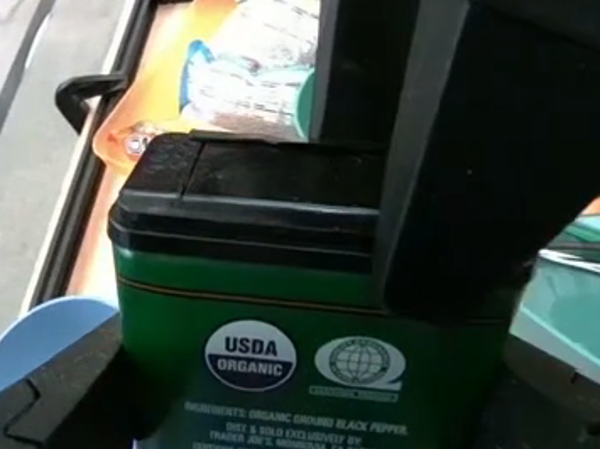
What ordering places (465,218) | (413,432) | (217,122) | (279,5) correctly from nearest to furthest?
(465,218) → (413,432) → (217,122) → (279,5)

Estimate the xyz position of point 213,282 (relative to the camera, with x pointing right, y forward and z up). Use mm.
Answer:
(-12, 74, -8)

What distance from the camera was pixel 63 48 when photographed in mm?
1979

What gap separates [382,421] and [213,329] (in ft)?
0.097

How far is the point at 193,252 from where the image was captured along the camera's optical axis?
72 mm

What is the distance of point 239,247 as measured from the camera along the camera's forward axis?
0.234 feet

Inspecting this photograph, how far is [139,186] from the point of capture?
7.3 cm

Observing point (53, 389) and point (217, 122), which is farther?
point (217, 122)

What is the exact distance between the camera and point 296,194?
0.074 metres

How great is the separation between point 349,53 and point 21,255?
1710 millimetres

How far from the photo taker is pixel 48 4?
2128 mm

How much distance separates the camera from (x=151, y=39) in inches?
23.23

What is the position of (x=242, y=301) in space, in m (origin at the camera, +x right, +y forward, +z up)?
(-0.008, 0.075, -0.011)

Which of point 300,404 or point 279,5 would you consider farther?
point 279,5

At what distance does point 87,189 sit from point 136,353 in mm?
466

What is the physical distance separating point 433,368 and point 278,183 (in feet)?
0.111

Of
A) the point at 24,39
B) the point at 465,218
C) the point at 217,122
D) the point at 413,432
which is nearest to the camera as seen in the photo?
the point at 465,218

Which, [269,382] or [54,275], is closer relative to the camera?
[269,382]

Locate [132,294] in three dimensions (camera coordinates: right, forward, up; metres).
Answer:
(-0.024, 0.076, -0.010)

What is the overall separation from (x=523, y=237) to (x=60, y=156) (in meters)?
1.871

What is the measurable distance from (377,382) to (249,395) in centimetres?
1.9

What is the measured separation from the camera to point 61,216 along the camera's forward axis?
1.616 ft

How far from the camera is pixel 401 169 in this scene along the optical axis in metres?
0.063
